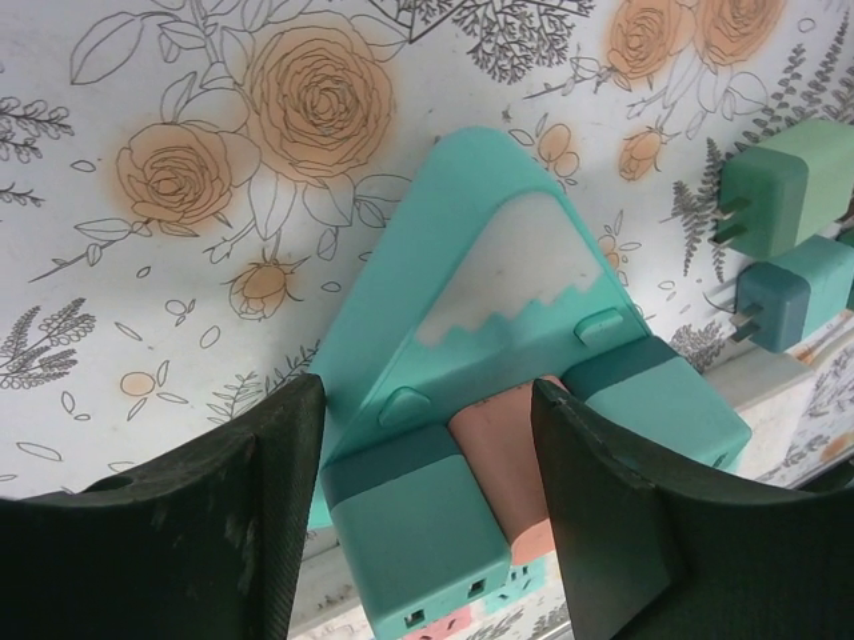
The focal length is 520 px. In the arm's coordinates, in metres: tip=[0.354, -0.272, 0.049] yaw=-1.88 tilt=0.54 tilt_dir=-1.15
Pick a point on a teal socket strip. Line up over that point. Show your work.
Teal socket strip: at (414, 527)
Where the gripper would land: (426, 386)
Gap right in the picture: about -0.014 m
Gap up in the picture: about -0.024 m
Picture right, in the arm's axes = (cos(yaw), sin(yaw)) = (cos(-1.88), sin(-1.88)) = (-0.304, -0.953)
Picture up, in the arm's axes = (-sin(yaw), cos(yaw)) = (0.953, -0.304)
Move = gap right * picture right + gap up * picture up = -0.014 * (-0.304, -0.953) + (-0.024) * (0.953, -0.304) = (-0.019, 0.021) m
Target = tip + move = (0.354, -0.272) + (-0.019, 0.021) = (0.335, -0.251) m
Distance to move = sqrt((-0.019)^2 + 0.021^2) = 0.028 m
Lined up to begin with (within 0.02 m)? 0.028 >= 0.02, so no
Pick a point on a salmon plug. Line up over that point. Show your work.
Salmon plug: at (518, 462)
Where the gripper would land: (426, 386)
Gap right in the picture: about 0.018 m
Gap up in the picture: about -0.016 m
Picture right, in the arm's axes = (cos(yaw), sin(yaw)) = (cos(-1.88), sin(-1.88)) = (-0.304, -0.953)
Picture up, in the arm's axes = (-sin(yaw), cos(yaw)) = (0.953, -0.304)
Move = gap right * picture right + gap up * picture up = 0.018 * (-0.304, -0.953) + (-0.016) * (0.953, -0.304) = (-0.021, -0.012) m
Target = tip + move = (0.354, -0.272) + (-0.021, -0.012) = (0.333, -0.284) m
Distance to move = sqrt((-0.021)^2 + (-0.012)^2) = 0.024 m
Lined up to begin with (within 0.02 m)? 0.024 >= 0.02, so no
